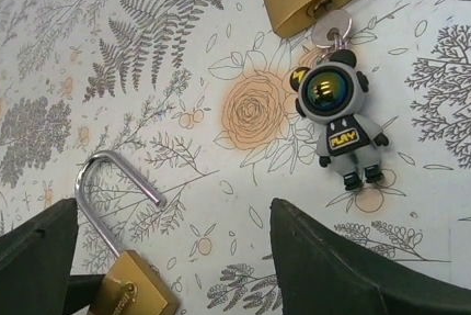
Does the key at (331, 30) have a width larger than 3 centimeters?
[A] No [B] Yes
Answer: A
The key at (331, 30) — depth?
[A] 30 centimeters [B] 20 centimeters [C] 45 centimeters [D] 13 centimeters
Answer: B
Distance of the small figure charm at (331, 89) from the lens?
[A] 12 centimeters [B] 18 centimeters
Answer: B
